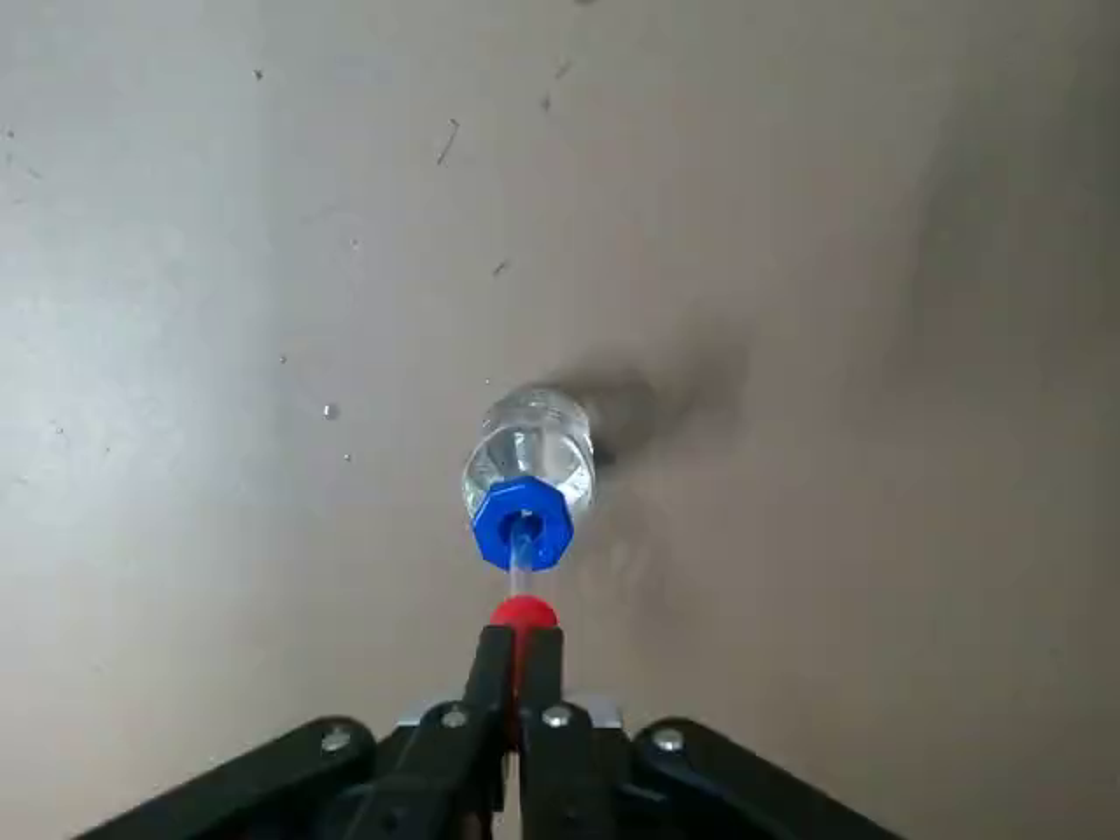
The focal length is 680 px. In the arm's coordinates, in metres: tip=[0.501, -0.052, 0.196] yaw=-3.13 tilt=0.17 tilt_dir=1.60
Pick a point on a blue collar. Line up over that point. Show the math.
Blue collar: pixel (524, 517)
Where the gripper would land: (538, 505)
Error right in the image: about -0.005 m
Error up in the image: about -0.006 m
Image right, in the arm's axes = (cos(yaw), sin(yaw)) = (cos(-3.13), sin(-3.13)) = (-1.000, -0.012)
Image up, in the arm's axes = (-sin(yaw), cos(yaw)) = (0.012, -1.000)
Move = error right * image right + error up * image up = -0.005 * (-1.000, -0.012) + (-0.006) * (0.012, -1.000) = (0.005, 0.006) m
New position = tip + move = (0.501, -0.052) + (0.005, 0.006) = (0.506, -0.046) m
Distance to move = sqrt(0.005^2 + 0.006^2) = 0.008 m
Lined up before the move (within 0.02 m)? 0.008 < 0.02, so yes
